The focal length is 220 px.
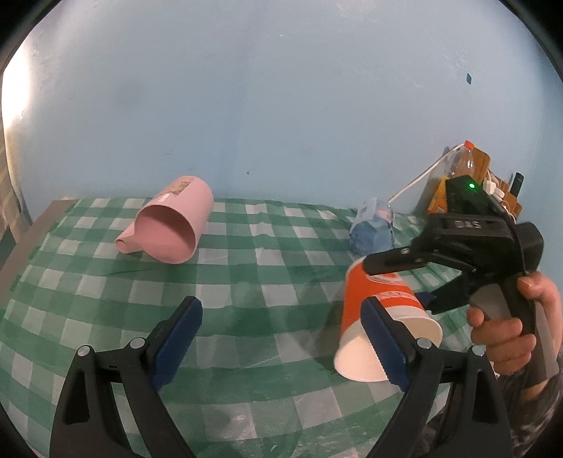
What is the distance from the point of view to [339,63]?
0.890ft

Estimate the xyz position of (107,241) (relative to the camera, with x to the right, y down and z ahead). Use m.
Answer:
(-0.224, 0.006, 0.216)

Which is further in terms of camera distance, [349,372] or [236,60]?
[236,60]

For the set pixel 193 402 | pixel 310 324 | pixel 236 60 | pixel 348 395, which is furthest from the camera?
pixel 236 60

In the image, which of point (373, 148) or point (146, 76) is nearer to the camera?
point (146, 76)

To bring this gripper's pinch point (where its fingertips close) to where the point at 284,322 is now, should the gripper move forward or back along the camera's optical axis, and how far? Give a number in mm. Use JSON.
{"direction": "forward", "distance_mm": 63}

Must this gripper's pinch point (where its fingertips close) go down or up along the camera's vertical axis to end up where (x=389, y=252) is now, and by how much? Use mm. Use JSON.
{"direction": "up", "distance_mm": 23}

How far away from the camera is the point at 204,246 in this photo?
0.256m

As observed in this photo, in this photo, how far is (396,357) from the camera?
66 millimetres

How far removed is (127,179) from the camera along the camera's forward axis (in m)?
0.301

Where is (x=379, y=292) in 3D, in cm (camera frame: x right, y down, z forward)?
(7.7, 4.3, 15.0)

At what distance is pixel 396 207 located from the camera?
50.5 centimetres

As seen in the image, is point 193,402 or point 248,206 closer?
point 193,402

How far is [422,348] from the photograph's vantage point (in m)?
0.062

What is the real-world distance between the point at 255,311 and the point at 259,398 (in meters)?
0.086

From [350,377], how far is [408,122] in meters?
0.487

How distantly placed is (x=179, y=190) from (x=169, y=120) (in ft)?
0.513

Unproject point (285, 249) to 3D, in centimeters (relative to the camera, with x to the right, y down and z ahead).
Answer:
(0.8, 1.8, 28.7)

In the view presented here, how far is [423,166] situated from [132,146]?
2.112ft

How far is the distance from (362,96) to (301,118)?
132mm

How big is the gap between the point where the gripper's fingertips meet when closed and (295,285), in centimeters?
11.0

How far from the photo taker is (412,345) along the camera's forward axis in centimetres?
6.5

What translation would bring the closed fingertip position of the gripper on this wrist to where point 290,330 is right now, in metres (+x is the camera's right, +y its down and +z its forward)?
(0.010, 0.052, 0.058)

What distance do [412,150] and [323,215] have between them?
0.938 feet

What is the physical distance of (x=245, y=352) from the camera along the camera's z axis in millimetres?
160

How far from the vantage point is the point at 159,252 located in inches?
8.58

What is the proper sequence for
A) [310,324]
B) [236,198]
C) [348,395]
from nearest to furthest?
1. [348,395]
2. [310,324]
3. [236,198]
